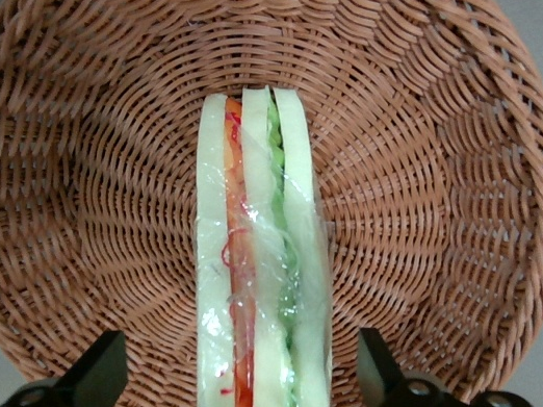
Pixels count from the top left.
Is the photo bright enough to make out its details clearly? Yes, the scene is evenly lit and the details are clear.
Which is more close to camera, the spot at (497, 270) or the spot at (457, 48)? Comparing how far the spot at (497, 270) and the spot at (457, 48) are from the camera, the nearer is the spot at (457, 48).
Compare the depth of the spot at (272, 60) and the sandwich at (261, 296). Which is farther? Of the spot at (272, 60) and the sandwich at (261, 296), the one sitting further away is the spot at (272, 60).
Looking at this photo, what's the depth of the spot at (312, 312)? From the lens, the spot at (312, 312) is about 14.7cm away.
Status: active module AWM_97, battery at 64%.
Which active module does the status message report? The active module is AWM_97.
Of the spot at (467, 121) and the spot at (175, 366), which is a longer way from the camera? For the spot at (467, 121) versus the spot at (175, 366), the deeper object is the spot at (175, 366).
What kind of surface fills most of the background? Brown woven wicker
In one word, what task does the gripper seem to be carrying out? Grasping
